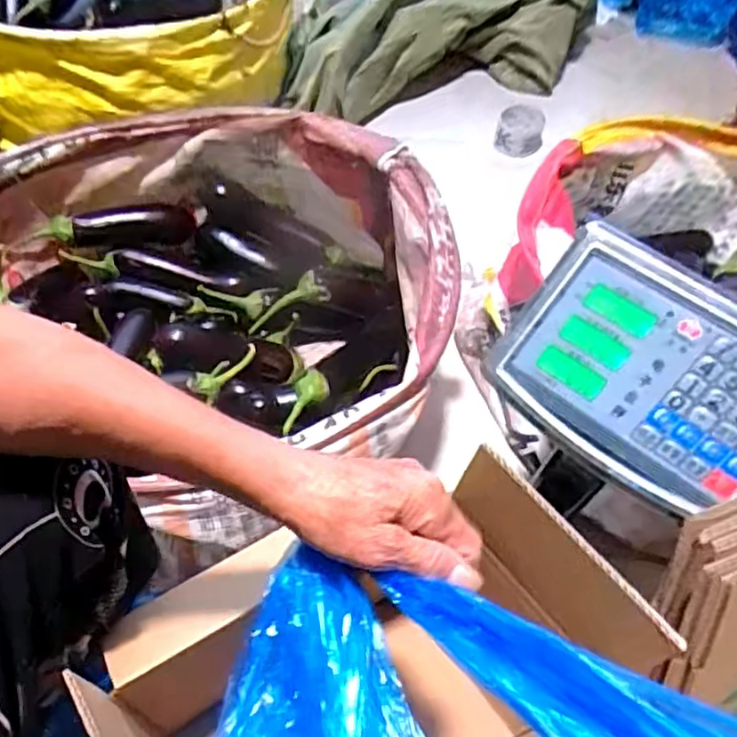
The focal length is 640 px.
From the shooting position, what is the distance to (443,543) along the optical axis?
1.151ft

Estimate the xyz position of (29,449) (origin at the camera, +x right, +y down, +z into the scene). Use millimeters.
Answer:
(-178, 43, 311)

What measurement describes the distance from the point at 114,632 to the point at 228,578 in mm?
98

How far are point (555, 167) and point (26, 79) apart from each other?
688 mm

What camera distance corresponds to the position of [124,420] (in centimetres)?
30.1

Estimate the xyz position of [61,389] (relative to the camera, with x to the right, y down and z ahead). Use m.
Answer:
(-0.148, 0.011, 0.290)

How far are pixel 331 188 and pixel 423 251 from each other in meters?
0.201

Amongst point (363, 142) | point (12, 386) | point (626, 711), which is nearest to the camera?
point (626, 711)

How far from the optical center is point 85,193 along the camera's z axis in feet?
2.906

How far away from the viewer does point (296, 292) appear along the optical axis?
89.0 cm

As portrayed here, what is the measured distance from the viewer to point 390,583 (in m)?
0.334

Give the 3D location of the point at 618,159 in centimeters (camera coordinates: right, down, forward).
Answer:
(32.7, -27.1, 98.0)

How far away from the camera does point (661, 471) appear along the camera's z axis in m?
0.547

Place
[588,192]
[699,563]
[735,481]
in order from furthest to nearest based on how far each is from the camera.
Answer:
[588,192], [735,481], [699,563]

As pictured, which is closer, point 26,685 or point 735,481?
point 26,685

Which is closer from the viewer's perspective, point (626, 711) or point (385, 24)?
point (626, 711)

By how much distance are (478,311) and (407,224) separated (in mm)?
251

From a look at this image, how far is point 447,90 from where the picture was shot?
4.548 feet

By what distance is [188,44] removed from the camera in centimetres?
87.6

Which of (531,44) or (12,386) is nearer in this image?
(12,386)

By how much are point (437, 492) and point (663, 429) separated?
28.2cm

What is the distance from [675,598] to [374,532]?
283 millimetres

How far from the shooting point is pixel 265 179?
92.4 cm
